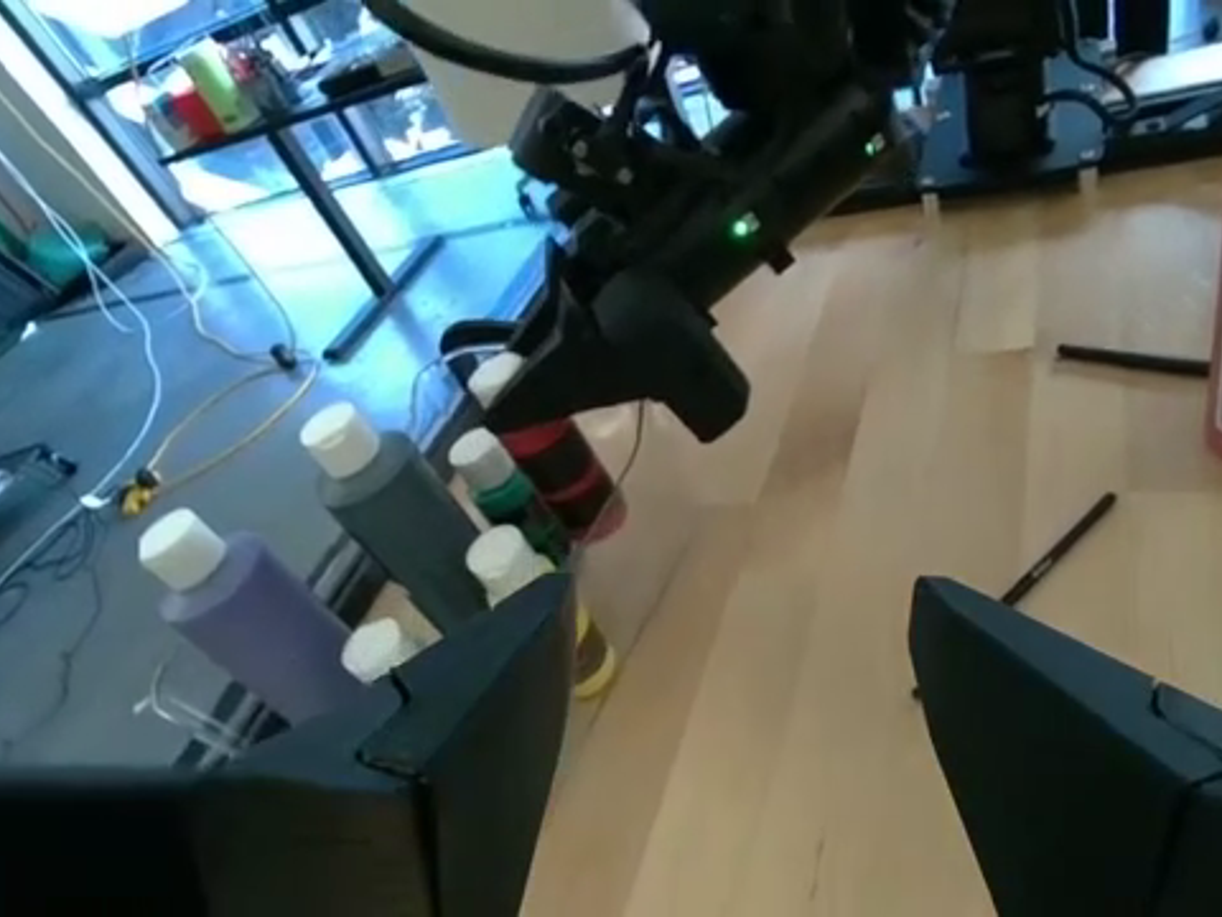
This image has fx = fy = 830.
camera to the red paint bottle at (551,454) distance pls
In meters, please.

around 0.418 meters

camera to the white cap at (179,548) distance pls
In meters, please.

around 0.337 meters

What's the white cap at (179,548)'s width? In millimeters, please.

around 32 millimeters

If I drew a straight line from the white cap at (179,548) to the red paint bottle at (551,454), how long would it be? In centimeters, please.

around 16.9 centimeters

